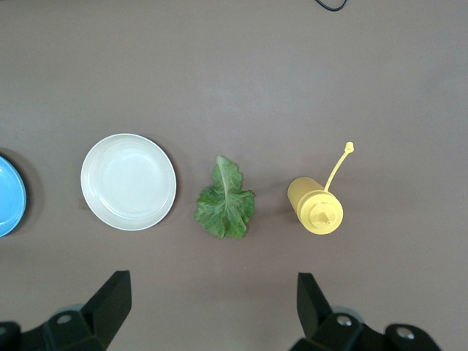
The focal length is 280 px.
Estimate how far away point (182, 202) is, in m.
0.590
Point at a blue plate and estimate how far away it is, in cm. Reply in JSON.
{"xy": [12, 186], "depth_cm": 59.7}
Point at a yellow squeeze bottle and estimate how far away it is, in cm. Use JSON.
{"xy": [319, 210], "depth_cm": 40.0}
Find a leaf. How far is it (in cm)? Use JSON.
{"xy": [224, 211], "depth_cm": 56.8}
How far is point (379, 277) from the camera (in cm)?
58.3
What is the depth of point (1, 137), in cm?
59.8
